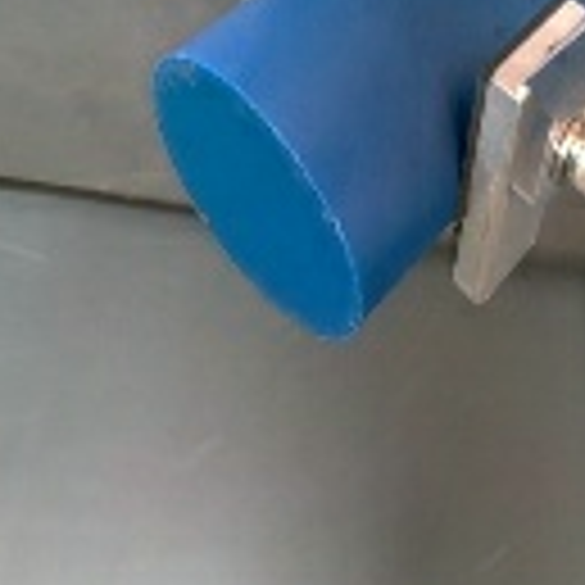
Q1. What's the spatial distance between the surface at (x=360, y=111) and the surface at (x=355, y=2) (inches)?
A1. 0.7

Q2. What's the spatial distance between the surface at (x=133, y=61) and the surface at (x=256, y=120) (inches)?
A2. 9.5

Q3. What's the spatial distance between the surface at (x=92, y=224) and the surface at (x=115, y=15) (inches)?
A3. 3.0

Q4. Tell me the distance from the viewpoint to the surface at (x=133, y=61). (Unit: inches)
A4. 13.3

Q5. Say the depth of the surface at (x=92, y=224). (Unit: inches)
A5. 13.9

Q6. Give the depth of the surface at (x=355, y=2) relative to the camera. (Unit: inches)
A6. 5.0

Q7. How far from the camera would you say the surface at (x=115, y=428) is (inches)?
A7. 12.0

